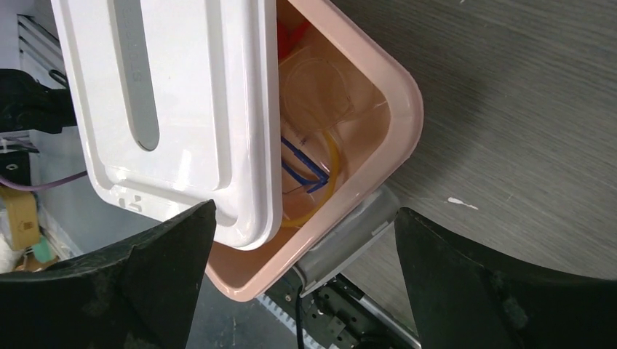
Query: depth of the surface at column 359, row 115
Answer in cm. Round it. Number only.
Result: 31
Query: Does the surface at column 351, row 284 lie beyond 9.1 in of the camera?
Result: Yep.
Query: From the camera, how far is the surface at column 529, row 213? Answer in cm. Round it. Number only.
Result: 25
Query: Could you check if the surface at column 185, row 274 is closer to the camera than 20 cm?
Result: Yep.
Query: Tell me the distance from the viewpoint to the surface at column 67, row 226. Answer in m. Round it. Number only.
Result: 0.79
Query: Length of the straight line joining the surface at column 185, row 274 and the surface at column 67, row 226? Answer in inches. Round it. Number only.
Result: 35
